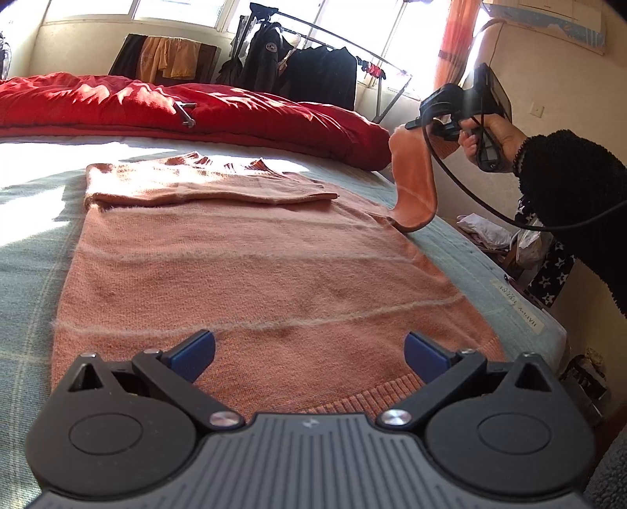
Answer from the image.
depth at the spot at pixel (275, 116): 0.77 meters
the spot at pixel (359, 34)–the spot at pixel (275, 116) distance: 2.38 meters
depth gap the spot at pixel (403, 42) vs the spot at pixel (190, 203): 1.84 meters
line length the spot at pixel (273, 238) to the spot at pixel (487, 212): 1.65 meters
measured depth of the spot at pixel (273, 238): 0.34 meters
the spot at pixel (449, 203) depth from viewpoint: 1.76 meters
farther from lens, the spot at pixel (487, 212) or the spot at pixel (359, 34): the spot at pixel (359, 34)
